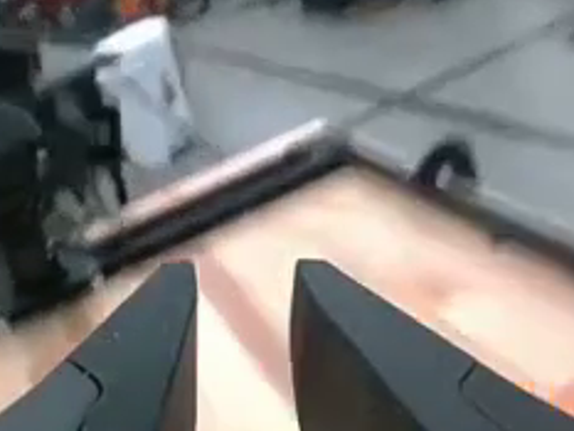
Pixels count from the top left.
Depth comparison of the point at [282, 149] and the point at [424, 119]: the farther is the point at [424, 119].
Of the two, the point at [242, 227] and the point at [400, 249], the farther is the point at [242, 227].
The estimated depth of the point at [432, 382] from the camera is 7.6 centimetres.
